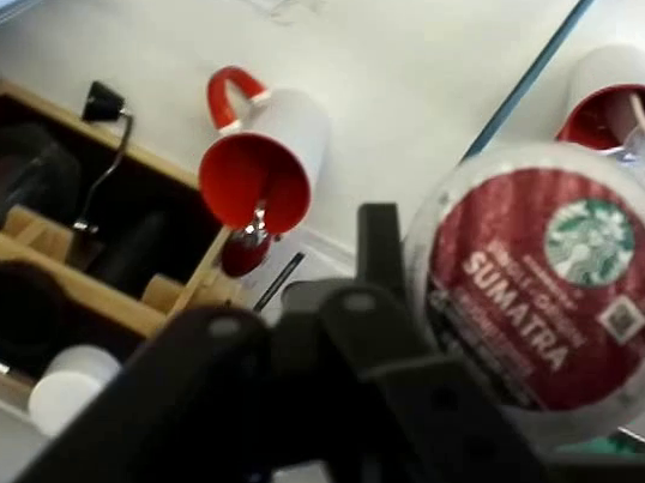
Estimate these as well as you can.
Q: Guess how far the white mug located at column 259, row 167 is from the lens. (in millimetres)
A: 710
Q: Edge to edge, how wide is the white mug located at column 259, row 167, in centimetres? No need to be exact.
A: 8
